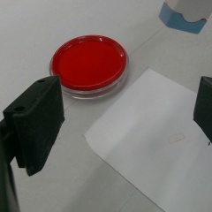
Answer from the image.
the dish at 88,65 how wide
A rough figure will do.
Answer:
8 cm
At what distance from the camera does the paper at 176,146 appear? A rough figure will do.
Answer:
16 cm
